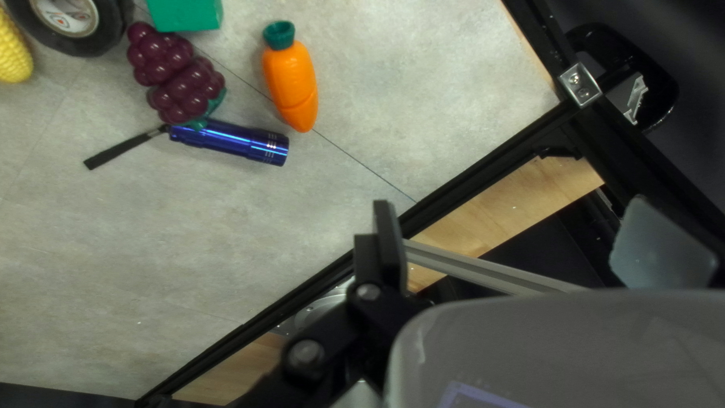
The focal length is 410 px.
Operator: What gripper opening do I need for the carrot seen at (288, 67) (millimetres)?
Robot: 32 millimetres.
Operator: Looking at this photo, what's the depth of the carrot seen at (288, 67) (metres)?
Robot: 0.265 metres.
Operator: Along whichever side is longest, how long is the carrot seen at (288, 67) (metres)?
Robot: 0.078 metres.
